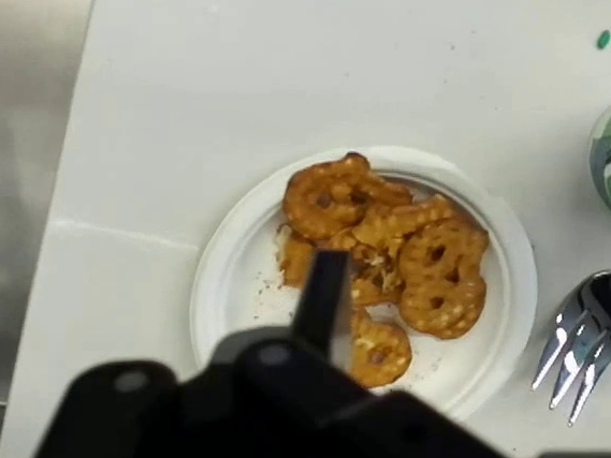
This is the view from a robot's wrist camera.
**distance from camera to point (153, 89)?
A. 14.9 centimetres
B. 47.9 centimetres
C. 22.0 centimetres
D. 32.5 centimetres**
D.

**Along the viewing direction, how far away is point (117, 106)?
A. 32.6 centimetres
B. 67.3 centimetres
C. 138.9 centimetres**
A.

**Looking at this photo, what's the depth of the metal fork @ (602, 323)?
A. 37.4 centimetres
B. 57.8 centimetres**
A.

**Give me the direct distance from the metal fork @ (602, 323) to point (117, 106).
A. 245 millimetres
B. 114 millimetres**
A.

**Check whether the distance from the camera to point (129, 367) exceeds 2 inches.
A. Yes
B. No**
A.

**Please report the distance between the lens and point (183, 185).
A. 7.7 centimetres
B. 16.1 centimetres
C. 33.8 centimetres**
C.

